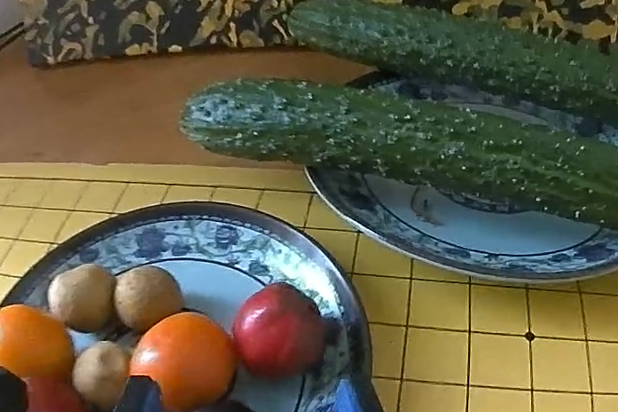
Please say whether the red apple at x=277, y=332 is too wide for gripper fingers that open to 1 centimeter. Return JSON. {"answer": true}
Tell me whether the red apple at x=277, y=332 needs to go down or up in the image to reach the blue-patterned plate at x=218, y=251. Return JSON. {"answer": "up"}
